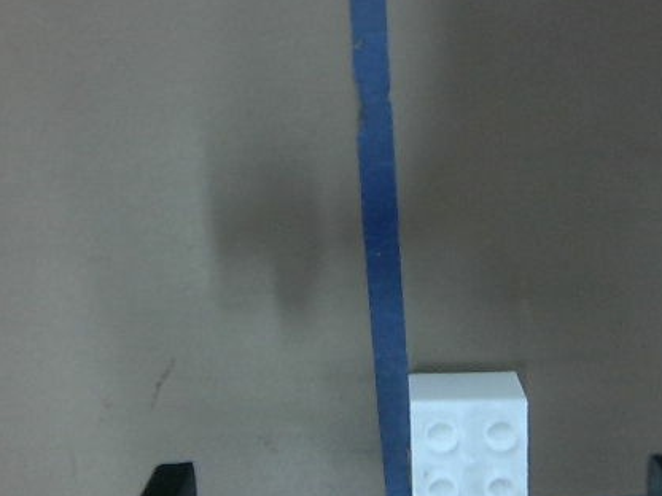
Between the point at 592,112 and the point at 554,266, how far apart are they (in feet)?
0.15

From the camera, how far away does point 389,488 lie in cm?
23.1

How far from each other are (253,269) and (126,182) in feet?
0.15

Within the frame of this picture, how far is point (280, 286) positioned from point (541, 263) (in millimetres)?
76

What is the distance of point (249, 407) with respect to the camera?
22.9 centimetres

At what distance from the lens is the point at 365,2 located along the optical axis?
0.654ft

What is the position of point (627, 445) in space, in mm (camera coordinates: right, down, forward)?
(90, 60, 222)

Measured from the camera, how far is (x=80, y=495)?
9.39 inches

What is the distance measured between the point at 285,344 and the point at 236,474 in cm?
4.5

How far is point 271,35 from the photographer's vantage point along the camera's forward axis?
20.4 centimetres

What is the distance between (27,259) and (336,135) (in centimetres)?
9.9

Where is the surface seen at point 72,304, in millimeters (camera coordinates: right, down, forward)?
(-77, 17, 225)

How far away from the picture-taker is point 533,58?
0.656ft

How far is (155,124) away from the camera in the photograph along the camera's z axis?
212 millimetres

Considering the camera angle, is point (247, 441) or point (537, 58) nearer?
point (537, 58)

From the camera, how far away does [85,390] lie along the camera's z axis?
0.23 m

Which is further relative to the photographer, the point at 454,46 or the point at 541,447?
the point at 541,447

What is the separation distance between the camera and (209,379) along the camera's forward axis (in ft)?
0.75

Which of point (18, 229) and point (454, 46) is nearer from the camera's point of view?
point (454, 46)

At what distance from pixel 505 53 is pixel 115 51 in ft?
0.36

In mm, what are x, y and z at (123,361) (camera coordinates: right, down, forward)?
(-63, 34, 228)
